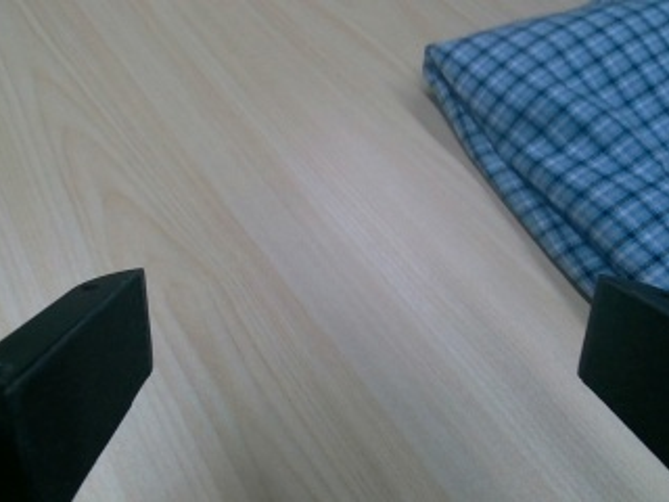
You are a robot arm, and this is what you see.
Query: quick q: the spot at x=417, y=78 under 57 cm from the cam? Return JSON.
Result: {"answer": true}
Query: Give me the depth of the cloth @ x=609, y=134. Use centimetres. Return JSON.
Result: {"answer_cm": 17.7}
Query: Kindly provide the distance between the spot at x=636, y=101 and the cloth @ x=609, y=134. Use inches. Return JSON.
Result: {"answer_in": 1.1}
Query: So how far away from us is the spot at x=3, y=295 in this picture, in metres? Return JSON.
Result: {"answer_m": 0.152}
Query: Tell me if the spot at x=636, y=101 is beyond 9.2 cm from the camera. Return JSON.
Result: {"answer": true}
